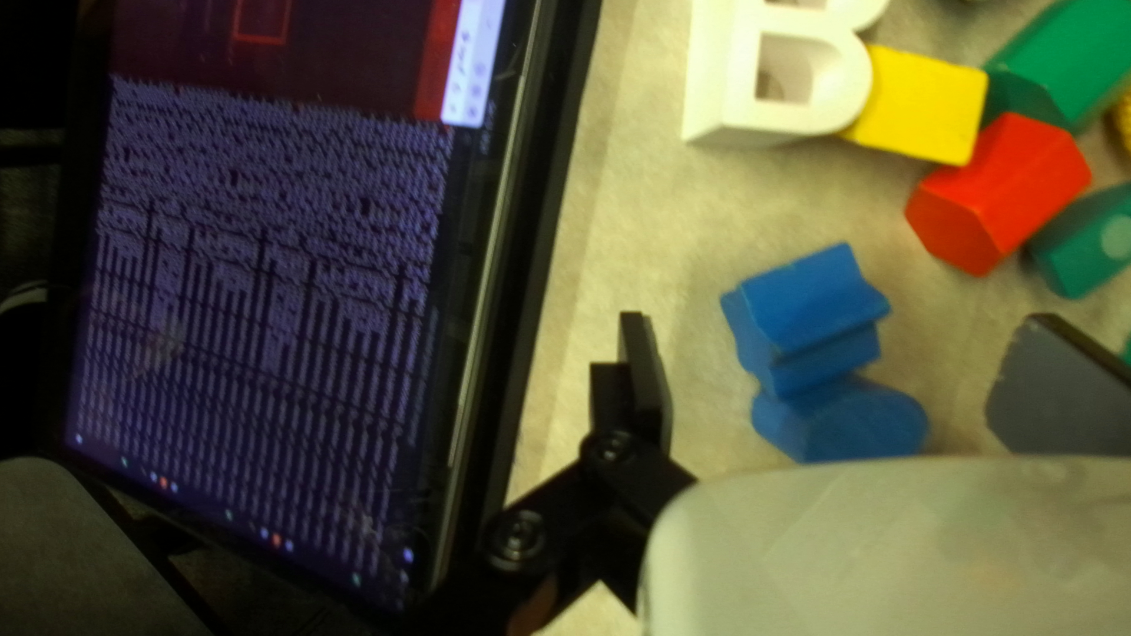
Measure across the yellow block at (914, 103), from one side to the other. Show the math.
Physical size: about 3.0 cm
Edges: (903, 154), (926, 56)
Size in the image = sqrt((926 - 903)^2 + (154 - 56)^2) = 101 px
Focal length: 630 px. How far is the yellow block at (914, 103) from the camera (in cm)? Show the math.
Distance from the camera = focal length * physical size / size in the image = 630 * 3.0 / 101 = 18.7 cm
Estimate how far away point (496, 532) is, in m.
0.097
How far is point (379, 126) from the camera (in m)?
0.217
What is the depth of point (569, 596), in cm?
10.5
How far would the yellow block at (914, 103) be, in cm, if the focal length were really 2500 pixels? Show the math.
Distance from the camera = focal length * physical size / size in the image = 2500 * 3.0 / 101 = 74.3 cm
